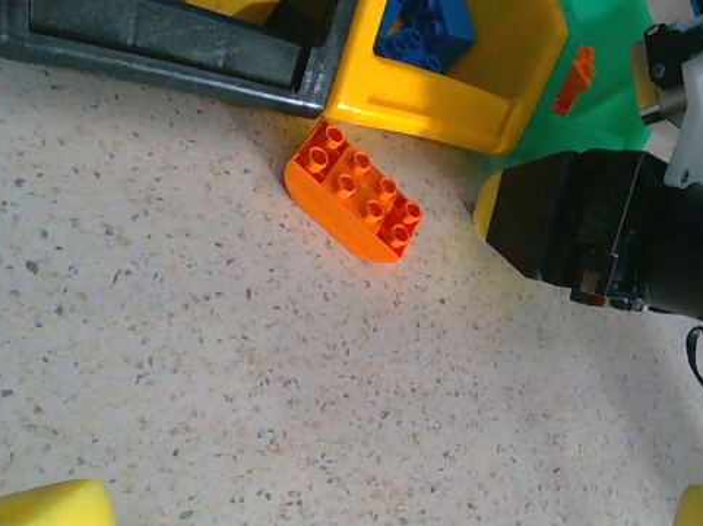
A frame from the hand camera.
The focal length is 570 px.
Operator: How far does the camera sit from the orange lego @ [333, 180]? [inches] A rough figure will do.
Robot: Roughly 9 in.
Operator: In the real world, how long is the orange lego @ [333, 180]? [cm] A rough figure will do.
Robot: Estimated 6 cm.
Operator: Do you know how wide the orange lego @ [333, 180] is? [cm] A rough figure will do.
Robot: Somewhere near 4 cm.
